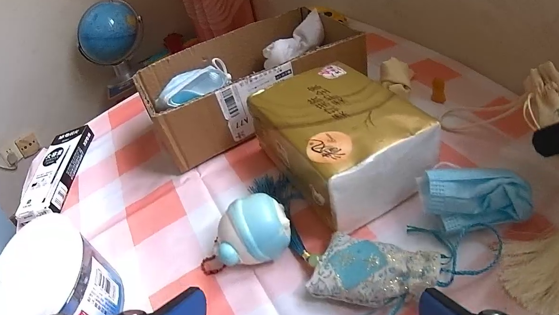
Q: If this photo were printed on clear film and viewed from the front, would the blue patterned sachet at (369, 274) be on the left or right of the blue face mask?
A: left
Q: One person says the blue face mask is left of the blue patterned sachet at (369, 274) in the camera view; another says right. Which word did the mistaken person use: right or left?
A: left
